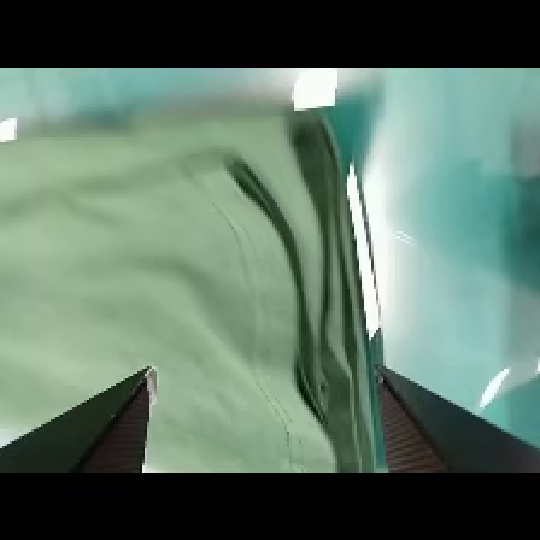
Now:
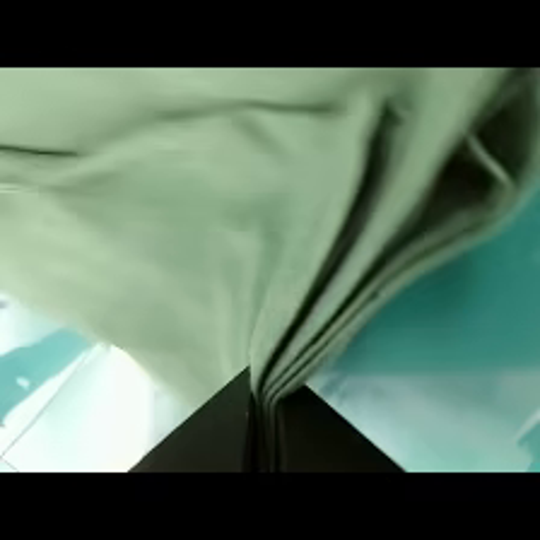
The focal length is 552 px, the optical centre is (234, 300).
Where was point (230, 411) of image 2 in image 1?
on the gripper
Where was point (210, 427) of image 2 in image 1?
on the gripper
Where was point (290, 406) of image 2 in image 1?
on the gripper
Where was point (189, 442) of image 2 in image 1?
on the gripper
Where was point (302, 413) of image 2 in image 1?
on the gripper
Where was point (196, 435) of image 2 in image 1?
on the gripper
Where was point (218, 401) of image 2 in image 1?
on the gripper
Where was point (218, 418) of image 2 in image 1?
on the gripper
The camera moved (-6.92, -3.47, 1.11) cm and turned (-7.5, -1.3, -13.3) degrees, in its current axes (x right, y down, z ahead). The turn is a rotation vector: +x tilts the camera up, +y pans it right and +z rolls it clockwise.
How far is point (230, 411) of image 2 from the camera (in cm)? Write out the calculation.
Match in image 1: it moves with the camera, so can't triangulate
Depth ≈ 13.1 cm
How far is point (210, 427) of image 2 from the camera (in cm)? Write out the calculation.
Match in image 1: it moves with the camera, so can't triangulate
Depth ≈ 12.2 cm
